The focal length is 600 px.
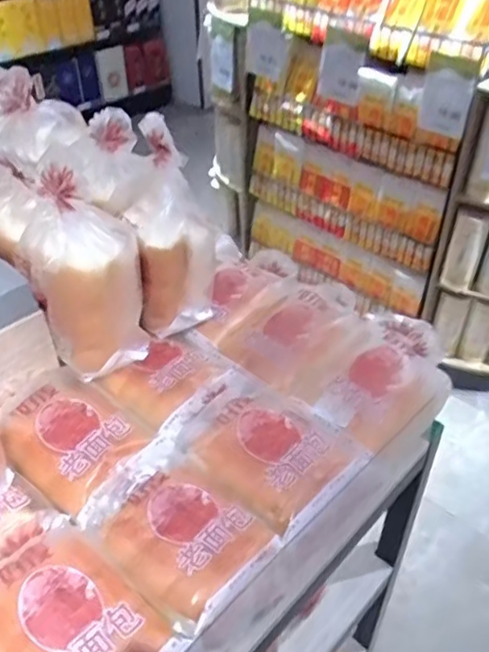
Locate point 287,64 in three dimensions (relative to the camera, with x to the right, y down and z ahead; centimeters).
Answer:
(14.3, -87.2, 200.8)

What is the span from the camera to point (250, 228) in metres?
2.37

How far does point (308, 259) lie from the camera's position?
216.0 centimetres

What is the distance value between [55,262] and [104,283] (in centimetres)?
5.8

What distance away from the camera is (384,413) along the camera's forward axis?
729 millimetres

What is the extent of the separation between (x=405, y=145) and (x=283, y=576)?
1.36 metres

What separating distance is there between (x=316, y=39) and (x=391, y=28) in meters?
0.27

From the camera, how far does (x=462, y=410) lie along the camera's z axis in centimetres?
193.4

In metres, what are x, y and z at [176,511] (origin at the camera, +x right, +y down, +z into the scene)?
(-0.072, 0.194, 0.633)

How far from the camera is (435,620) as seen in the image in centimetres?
140.1

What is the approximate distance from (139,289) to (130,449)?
20.7 centimetres

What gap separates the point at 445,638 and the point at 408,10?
1.66 meters

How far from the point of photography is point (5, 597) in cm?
55.2

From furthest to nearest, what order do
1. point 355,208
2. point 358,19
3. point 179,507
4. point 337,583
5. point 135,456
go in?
point 355,208
point 358,19
point 337,583
point 135,456
point 179,507

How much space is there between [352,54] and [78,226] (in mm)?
1346

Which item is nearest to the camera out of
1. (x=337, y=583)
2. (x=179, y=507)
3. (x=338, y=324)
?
(x=179, y=507)

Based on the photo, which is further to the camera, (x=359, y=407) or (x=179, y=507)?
(x=359, y=407)

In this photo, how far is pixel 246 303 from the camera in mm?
896

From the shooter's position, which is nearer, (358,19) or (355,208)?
(358,19)

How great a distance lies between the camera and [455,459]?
1800mm

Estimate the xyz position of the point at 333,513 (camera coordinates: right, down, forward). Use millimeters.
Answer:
(101, 214, 683)

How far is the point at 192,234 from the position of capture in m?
0.78

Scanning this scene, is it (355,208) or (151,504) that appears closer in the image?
(151,504)
